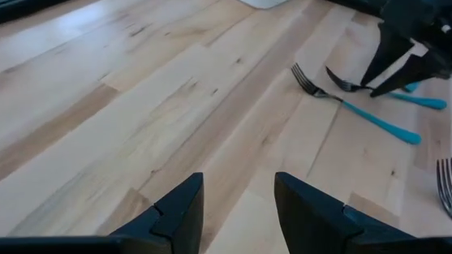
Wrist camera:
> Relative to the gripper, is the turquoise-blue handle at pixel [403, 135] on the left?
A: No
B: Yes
A
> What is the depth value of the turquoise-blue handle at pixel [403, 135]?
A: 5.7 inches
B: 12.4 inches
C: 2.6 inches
B
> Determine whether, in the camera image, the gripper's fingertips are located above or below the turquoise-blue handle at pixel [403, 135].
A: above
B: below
B
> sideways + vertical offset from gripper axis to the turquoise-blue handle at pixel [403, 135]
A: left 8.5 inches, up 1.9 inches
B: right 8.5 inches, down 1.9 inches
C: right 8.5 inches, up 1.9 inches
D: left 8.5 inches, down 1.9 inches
B
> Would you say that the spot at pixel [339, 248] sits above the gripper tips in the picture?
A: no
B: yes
A
